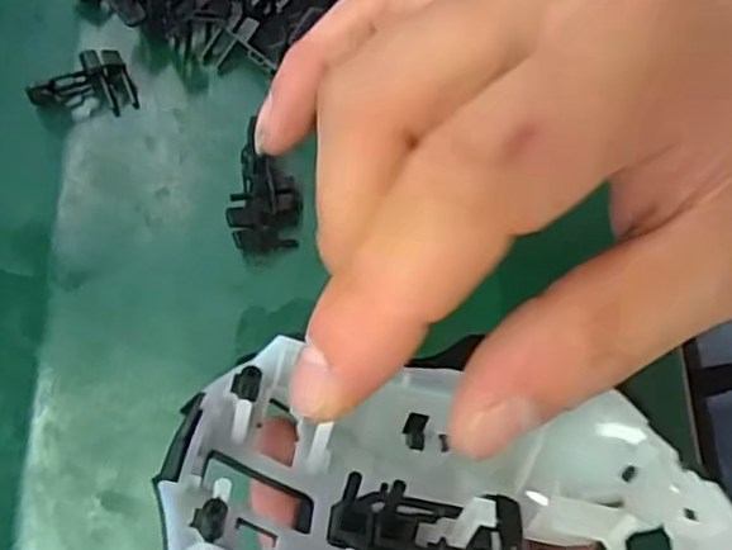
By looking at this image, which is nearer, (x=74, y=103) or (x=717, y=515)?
(x=717, y=515)

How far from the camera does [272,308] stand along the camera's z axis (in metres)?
0.304

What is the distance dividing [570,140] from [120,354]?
0.730ft

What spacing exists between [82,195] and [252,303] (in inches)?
3.45

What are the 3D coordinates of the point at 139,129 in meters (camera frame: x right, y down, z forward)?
(-0.099, -0.063, 0.332)

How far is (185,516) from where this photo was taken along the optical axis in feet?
0.463

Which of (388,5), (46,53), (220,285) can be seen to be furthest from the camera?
(46,53)

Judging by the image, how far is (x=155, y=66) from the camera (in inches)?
13.82

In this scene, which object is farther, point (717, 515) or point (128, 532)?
point (128, 532)

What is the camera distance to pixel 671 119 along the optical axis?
0.129m

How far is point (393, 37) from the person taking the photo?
14.4 centimetres

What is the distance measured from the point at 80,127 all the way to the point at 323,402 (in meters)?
0.246

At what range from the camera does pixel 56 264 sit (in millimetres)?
309

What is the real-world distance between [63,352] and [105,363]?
0.055ft

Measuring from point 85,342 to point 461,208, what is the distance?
0.219 metres

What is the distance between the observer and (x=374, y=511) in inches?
6.75

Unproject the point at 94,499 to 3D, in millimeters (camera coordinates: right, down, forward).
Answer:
(-99, 82, 279)

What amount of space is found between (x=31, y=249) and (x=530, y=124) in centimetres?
25.0

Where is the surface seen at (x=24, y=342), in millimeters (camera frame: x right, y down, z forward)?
(-133, 26, 296)

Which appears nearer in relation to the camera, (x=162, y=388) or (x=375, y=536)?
(x=375, y=536)

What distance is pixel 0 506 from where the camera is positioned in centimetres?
27.7

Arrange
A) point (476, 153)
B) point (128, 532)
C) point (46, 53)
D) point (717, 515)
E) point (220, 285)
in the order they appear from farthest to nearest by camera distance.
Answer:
point (46, 53)
point (220, 285)
point (128, 532)
point (717, 515)
point (476, 153)

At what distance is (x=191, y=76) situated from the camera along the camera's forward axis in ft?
1.163
